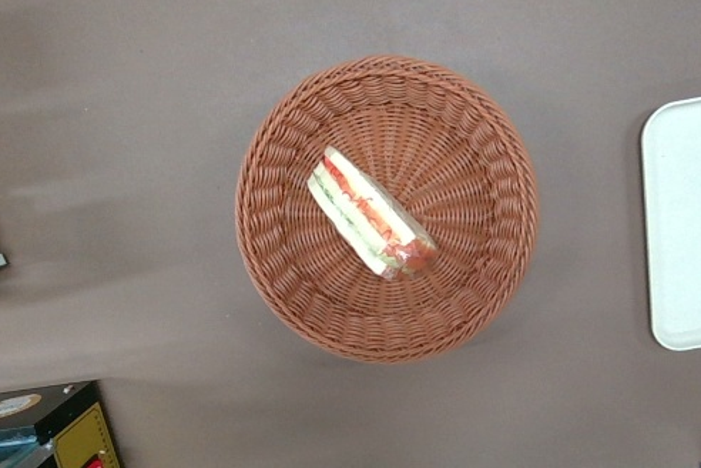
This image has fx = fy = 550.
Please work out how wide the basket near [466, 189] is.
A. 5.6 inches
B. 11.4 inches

B

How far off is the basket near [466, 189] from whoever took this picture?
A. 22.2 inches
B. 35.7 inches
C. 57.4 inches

A

